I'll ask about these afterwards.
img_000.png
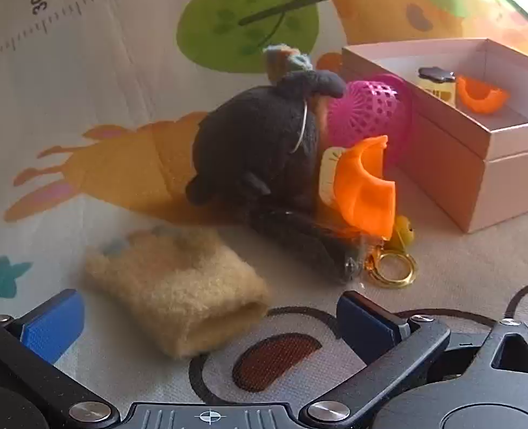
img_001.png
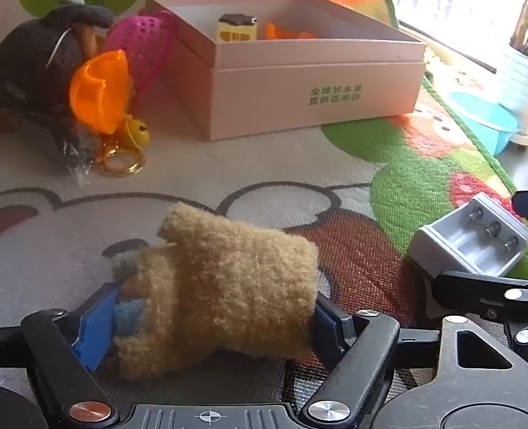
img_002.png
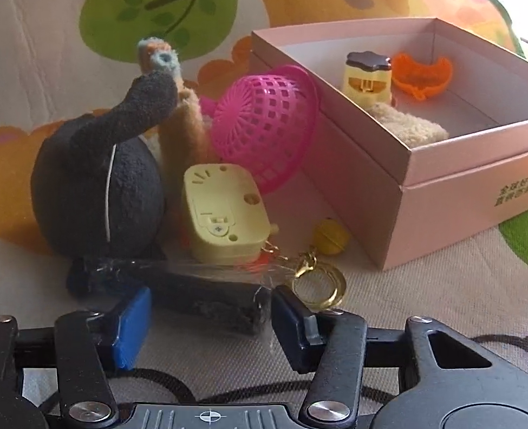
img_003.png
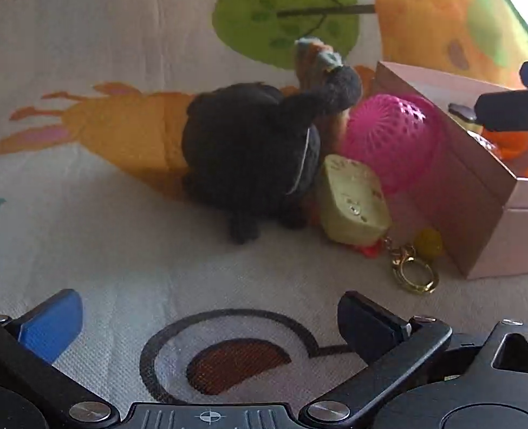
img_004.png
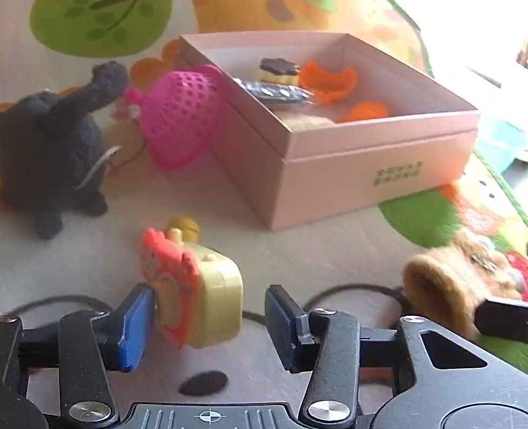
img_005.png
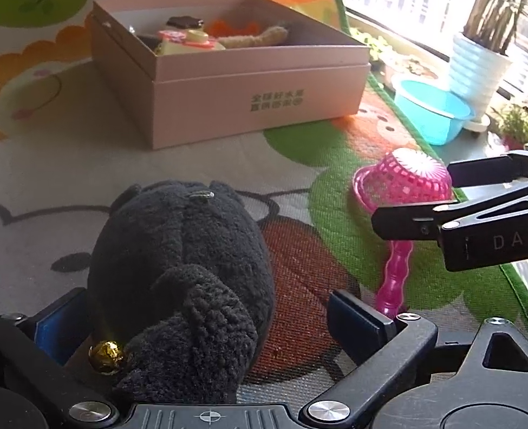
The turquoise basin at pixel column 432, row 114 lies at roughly 147.7 centimeters from the camera.
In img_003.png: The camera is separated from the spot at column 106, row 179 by 23.0 centimeters.
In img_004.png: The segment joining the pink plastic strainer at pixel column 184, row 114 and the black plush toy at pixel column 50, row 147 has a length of 8.8 centimeters.
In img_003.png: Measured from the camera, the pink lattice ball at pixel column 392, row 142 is 23.5 centimeters away.
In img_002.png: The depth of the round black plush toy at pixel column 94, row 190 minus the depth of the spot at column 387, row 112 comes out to -10.8 centimeters.
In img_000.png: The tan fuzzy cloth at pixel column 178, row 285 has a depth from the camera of 17.7 centimeters.
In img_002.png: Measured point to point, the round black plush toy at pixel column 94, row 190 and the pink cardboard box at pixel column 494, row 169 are 18.9 centimeters apart.
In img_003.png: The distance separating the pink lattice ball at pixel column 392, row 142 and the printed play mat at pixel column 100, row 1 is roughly 35.9 centimeters.
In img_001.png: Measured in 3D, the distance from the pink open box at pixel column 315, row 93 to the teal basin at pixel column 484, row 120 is 145.6 centimeters.
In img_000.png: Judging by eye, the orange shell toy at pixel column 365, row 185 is 18.7 centimeters from the camera.
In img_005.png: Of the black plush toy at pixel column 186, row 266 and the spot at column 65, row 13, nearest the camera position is the black plush toy at pixel column 186, row 266.
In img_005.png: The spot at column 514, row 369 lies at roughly 7.9 centimeters from the camera.
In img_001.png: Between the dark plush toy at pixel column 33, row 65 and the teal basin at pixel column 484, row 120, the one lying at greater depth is the teal basin.
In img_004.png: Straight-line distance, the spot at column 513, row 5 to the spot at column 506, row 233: 237.1 centimeters.
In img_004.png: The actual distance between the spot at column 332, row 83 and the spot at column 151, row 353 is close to 33.2 centimeters.
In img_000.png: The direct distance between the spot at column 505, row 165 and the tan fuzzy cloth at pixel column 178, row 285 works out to 19.0 centimeters.
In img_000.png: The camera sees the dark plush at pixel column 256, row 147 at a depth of 21.6 centimeters.
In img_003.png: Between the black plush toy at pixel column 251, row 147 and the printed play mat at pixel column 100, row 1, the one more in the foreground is the black plush toy.
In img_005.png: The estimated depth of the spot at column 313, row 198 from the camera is 25.9 centimeters.
